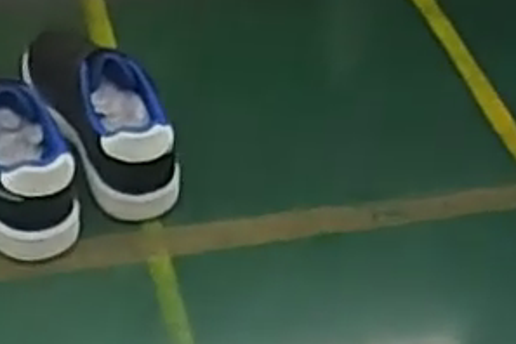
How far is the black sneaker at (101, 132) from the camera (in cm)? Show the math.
Opposite edges: (52, 28), (162, 216)
True span across the line of sight ≈ 18.5 cm
Span in the image = √((162 - 52)² + (216 - 28)²) = 218 px
Focal length ≈ 1090 px
Depth = focal length · true span / span in the image = 1090 · 18.5 / 218 = 92.5 cm
